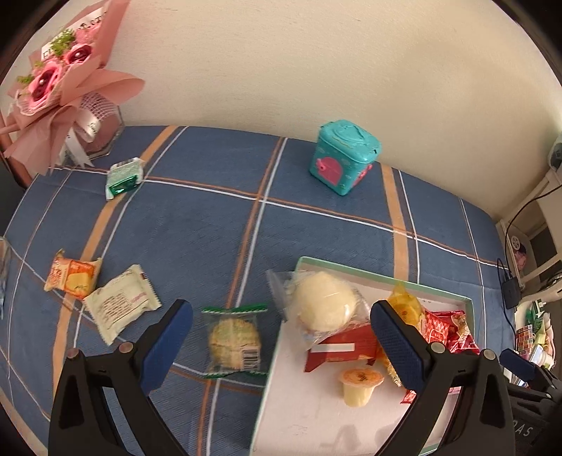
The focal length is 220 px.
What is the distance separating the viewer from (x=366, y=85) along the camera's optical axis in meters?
0.28

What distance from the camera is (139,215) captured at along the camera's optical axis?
0.25 metres

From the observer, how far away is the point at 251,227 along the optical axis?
0.26 metres

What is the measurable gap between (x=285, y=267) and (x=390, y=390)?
0.20 m

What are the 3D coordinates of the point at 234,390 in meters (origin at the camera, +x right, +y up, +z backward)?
(-0.046, -0.153, -0.178)

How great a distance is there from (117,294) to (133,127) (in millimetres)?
384

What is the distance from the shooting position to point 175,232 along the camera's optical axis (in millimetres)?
249

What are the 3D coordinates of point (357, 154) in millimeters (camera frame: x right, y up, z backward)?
(98, 109, -245)

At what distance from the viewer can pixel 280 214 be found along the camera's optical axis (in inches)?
11.00

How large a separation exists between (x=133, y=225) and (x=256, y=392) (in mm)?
256

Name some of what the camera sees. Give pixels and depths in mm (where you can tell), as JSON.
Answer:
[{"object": "bagged round bun", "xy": [323, 305], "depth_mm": 163}, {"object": "teal toy box", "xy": [342, 156], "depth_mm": 257}, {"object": "orange packet", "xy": [72, 274]}, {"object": "jelly cup", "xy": [358, 384], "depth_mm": 160}, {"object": "white packet", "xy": [119, 303], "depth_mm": 179}, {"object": "pink bouquet", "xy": [60, 95]}]

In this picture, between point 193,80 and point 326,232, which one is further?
point 193,80

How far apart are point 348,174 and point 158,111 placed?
0.42m

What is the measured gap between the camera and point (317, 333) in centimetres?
16.7

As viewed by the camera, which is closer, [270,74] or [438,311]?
[438,311]

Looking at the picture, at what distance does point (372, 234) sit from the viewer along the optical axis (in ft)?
0.93

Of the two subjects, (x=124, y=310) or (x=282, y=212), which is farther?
(x=282, y=212)

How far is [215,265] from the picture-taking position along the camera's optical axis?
0.24m
